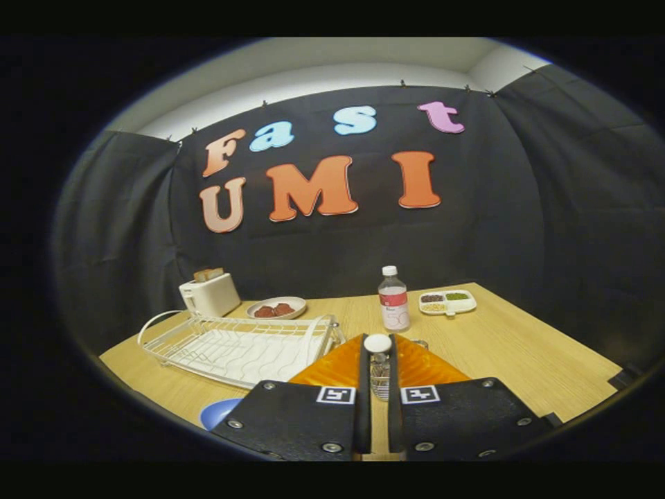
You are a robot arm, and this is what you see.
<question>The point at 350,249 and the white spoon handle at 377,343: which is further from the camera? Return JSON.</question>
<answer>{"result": "point at 350,249"}</answer>
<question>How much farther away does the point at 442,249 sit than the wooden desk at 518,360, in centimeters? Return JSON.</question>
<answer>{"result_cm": 47.9}</answer>
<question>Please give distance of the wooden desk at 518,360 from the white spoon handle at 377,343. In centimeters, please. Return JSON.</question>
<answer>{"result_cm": 37.2}</answer>
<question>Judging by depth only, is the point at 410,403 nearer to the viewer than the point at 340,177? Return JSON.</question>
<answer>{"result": true}</answer>
